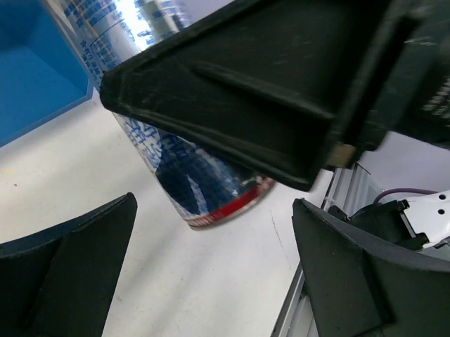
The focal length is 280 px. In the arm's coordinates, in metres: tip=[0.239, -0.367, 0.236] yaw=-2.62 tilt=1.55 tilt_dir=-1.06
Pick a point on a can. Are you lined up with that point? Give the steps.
Can: pixel (208, 189)
Where the gripper would land, going straight down: (213, 202)
Gap right in the picture ≈ -0.019 m
Gap up in the picture ≈ -0.019 m, ignoring height (the point only appears above the landing spot because of the viewpoint)
Picture right, in the arm's axes = (cos(yaw), sin(yaw)) = (cos(-2.62), sin(-2.62)) = (-0.867, -0.498)
Picture up, in the arm's axes = (-sin(yaw), cos(yaw)) = (0.498, -0.867)
Move = gap right × picture right + gap up × picture up = -0.019 × (-0.867, -0.498) + (-0.019) × (0.498, -0.867) = (0.007, 0.026) m
Goal = tip + move = (0.239, -0.367) + (0.007, 0.026) = (0.246, -0.341) m
Distance to move = √(0.007² + 0.026²) = 0.027 m
Lined up (within 0.02 m)? 0.027 ≥ 0.02, so no
